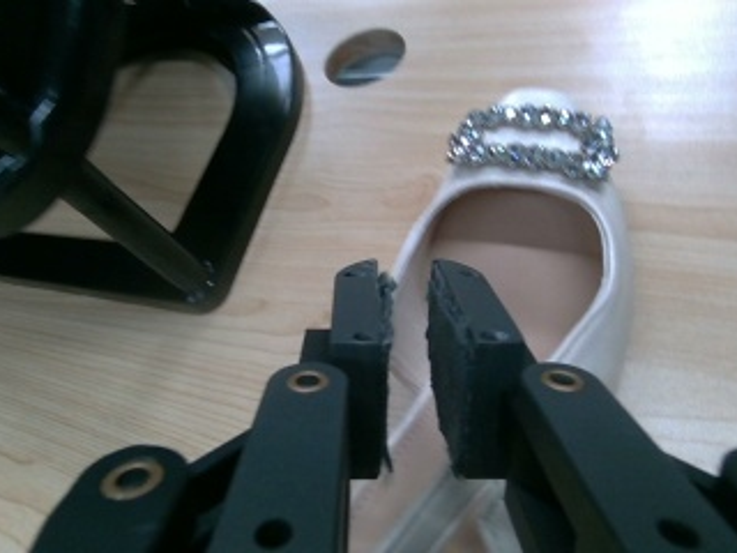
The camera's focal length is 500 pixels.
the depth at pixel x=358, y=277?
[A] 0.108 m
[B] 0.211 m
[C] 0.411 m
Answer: A
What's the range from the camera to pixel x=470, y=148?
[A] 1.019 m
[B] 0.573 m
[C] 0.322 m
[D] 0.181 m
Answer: D
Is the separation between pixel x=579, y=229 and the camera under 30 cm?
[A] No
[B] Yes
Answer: B
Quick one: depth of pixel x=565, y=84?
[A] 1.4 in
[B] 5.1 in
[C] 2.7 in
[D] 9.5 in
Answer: D
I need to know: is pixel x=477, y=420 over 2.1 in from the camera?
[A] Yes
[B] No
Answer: A
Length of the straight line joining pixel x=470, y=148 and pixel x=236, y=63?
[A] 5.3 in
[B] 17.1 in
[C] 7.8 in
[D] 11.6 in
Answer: C
